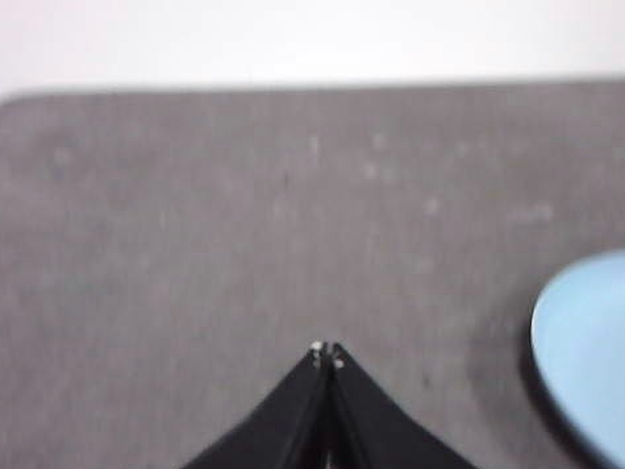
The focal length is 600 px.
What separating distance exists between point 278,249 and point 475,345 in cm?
15.6

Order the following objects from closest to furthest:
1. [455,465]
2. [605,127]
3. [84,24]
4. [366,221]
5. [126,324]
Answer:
[455,465], [126,324], [366,221], [605,127], [84,24]

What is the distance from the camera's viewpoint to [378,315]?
356 mm

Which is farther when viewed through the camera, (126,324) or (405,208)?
(405,208)

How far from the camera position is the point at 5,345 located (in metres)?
0.336

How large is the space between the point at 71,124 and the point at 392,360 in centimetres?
49.4

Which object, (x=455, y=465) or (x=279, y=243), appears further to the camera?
(x=279, y=243)

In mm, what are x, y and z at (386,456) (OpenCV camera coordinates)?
(10, 31, 83)

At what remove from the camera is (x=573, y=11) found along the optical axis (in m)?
0.707

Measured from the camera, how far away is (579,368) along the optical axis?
0.303 meters

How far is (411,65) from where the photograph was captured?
0.729 meters

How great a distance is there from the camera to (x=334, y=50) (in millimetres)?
717

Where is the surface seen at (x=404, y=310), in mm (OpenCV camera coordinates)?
(56, 46, 361)

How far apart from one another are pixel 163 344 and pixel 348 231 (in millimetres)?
170

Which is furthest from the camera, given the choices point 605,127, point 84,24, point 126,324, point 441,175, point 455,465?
point 84,24

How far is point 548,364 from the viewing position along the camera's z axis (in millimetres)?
294

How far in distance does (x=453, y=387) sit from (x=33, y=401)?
21.0cm

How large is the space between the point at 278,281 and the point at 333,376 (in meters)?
0.278

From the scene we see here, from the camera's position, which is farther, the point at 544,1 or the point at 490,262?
the point at 544,1

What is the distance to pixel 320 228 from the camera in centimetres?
45.1

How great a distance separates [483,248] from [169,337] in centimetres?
22.5

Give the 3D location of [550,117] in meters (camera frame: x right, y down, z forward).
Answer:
(0.267, -0.131, 0.668)

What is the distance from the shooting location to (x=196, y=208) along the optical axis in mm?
482
